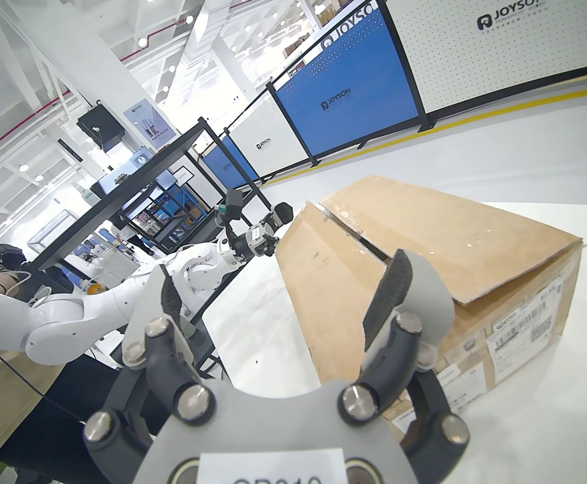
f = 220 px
Depth to the spot at (x=108, y=137), please. Measure in feet. Roughly is fine. Answer: 10 feet.
How far is the spot at (x=488, y=57) from me, looking through this camera? Measure in feet. Roughly is fine. Answer: 5 feet.
How far is the spot at (x=358, y=58) from where the picture was taken? Measure in feet. Roughly is fine. Answer: 6 feet.
